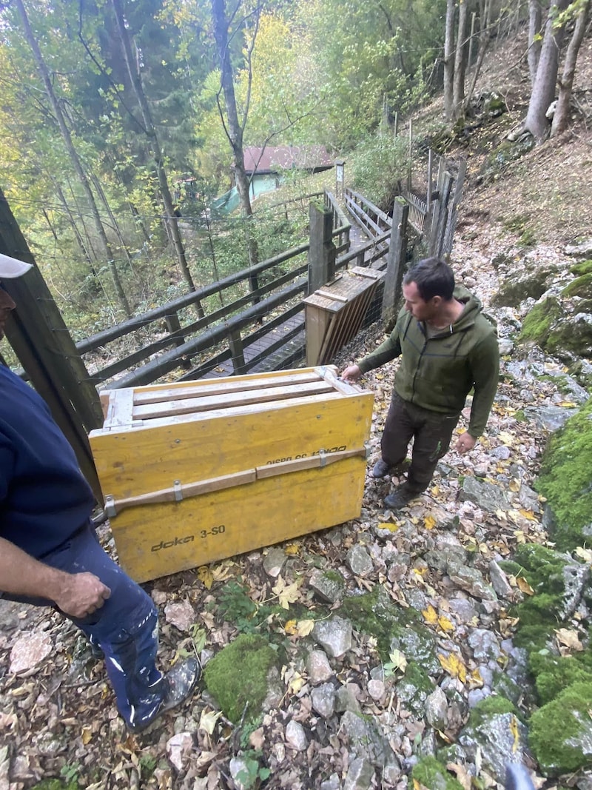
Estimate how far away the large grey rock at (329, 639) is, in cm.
232.8
